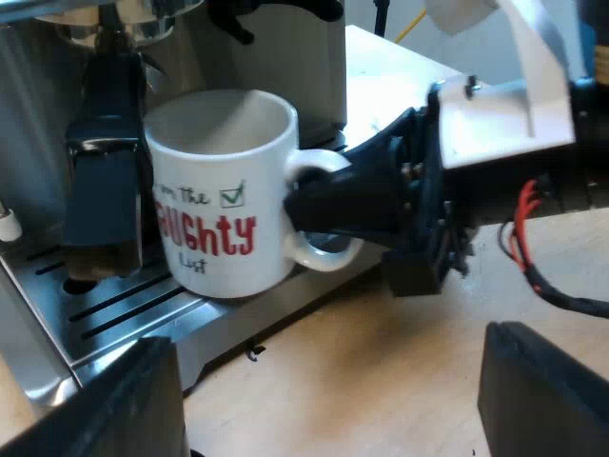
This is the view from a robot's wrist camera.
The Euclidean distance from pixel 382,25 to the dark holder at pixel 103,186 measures 46.5in.
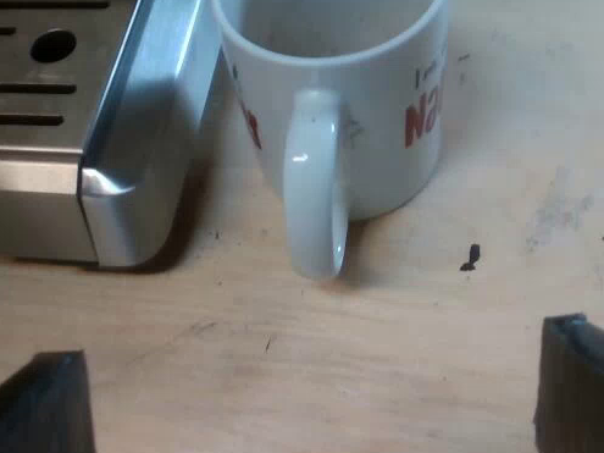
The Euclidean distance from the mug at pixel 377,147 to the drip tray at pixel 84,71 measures 4.8in.
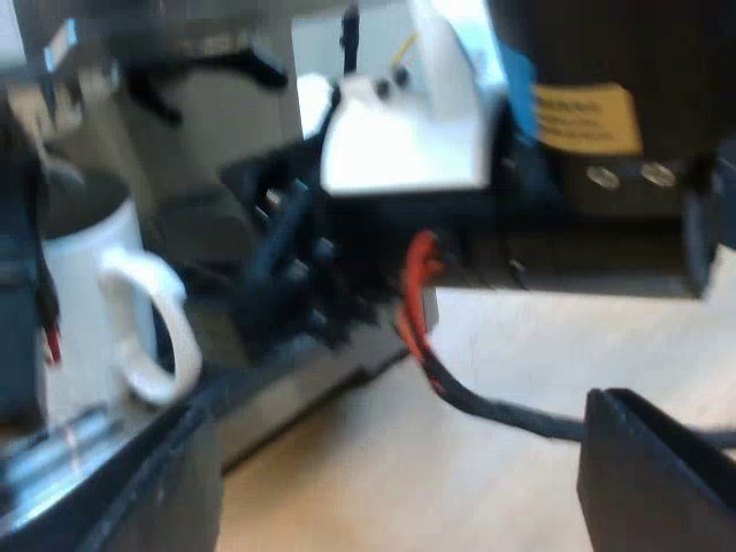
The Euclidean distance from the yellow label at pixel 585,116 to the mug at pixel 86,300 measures 9.4in.
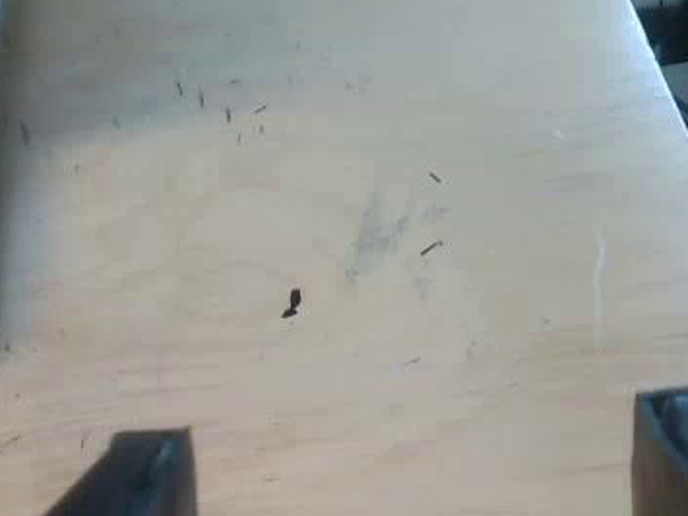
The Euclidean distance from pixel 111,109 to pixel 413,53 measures 5.4in.
